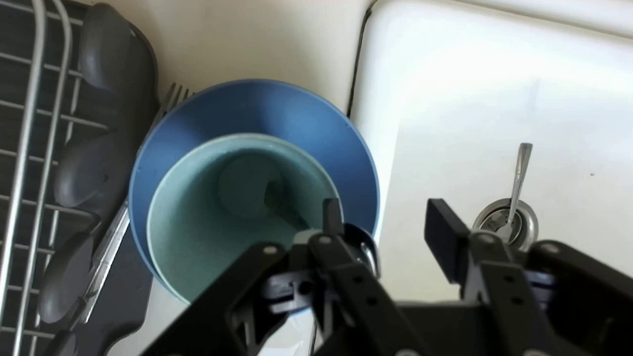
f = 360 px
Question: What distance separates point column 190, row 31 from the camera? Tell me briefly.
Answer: The camera sees point column 190, row 31 at a depth of 29.1 centimeters.

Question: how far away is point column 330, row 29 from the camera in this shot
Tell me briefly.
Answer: Along the camera's viewing axis, point column 330, row 29 is 30.6 centimeters out.

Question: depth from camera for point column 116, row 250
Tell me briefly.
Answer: In camera coordinates, point column 116, row 250 has a depth of 27.9 centimeters.

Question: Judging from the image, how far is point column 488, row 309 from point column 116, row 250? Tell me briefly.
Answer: Straight-line distance, point column 488, row 309 to point column 116, row 250: 27.4 centimeters.

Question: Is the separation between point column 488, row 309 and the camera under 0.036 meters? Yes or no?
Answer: No.

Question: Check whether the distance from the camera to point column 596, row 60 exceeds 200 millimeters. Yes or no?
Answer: Yes.

